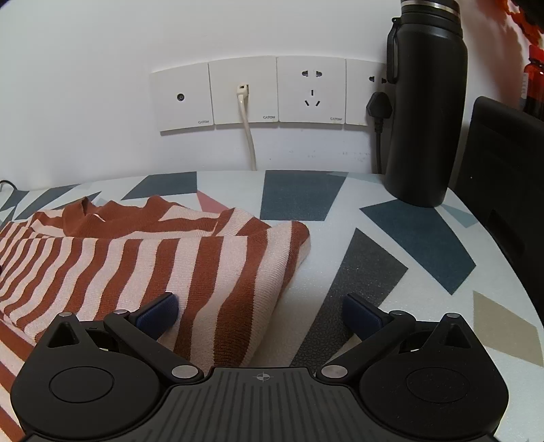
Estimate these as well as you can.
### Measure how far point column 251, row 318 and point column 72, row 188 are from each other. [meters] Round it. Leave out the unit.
0.43

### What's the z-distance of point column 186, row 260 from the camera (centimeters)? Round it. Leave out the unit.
17

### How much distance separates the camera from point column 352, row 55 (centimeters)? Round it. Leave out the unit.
24

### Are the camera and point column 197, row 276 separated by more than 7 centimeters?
yes

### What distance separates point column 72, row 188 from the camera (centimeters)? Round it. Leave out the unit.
36

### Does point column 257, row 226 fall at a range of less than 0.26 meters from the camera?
yes

